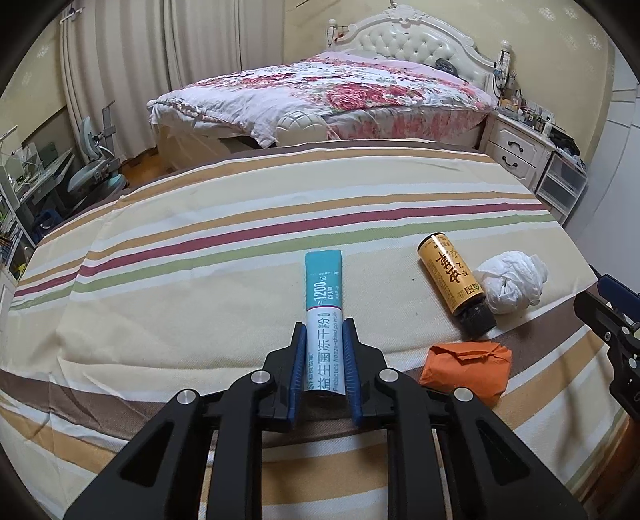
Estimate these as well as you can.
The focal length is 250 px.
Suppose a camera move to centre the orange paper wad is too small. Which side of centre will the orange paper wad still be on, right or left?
Right.

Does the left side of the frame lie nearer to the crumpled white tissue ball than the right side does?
No.

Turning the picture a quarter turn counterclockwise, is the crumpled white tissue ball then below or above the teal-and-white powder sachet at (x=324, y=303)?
Above.

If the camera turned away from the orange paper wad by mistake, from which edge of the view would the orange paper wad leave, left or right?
Right.

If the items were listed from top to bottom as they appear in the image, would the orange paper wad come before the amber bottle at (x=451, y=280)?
No.

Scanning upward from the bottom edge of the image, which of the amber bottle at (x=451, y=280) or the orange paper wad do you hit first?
The orange paper wad.

